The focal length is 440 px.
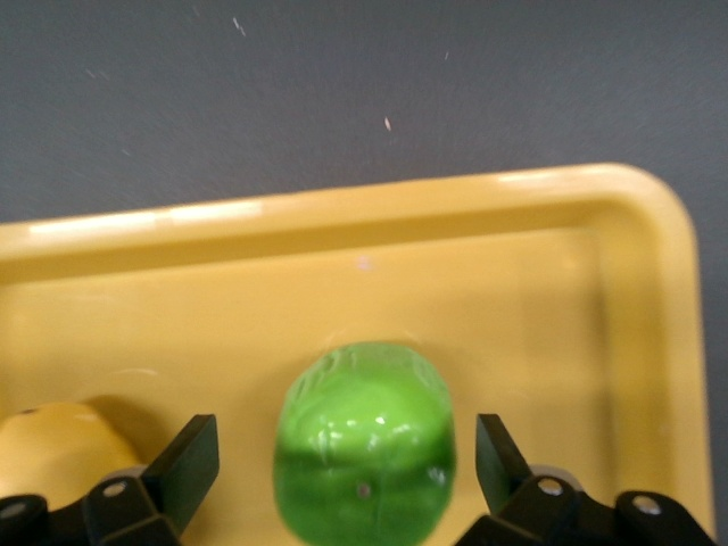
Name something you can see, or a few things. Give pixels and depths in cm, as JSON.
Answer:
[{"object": "green apple", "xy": [364, 437], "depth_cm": 13.6}, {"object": "potato", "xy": [58, 455], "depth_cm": 16.1}, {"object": "tray", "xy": [340, 226], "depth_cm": 17.9}]

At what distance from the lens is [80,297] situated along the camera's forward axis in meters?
0.199

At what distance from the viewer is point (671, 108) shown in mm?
197

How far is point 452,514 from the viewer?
0.676ft

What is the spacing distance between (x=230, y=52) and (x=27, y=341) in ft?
0.527

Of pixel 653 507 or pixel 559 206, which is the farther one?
pixel 559 206

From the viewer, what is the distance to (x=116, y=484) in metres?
0.107

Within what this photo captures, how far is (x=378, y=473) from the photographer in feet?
0.443

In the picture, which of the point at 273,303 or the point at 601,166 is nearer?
the point at 601,166

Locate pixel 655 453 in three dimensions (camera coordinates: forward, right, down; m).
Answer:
(0.187, 0.124, 0.077)

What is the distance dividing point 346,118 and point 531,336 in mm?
129

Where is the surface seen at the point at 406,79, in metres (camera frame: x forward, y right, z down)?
(0.196, 0.018, -0.087)

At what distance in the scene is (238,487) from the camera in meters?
0.204

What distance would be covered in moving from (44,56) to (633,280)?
27.8cm

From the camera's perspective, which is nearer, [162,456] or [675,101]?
[162,456]

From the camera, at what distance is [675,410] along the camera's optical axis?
0.587 ft

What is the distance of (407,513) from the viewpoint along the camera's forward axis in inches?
5.39

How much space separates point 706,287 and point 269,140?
0.696 ft
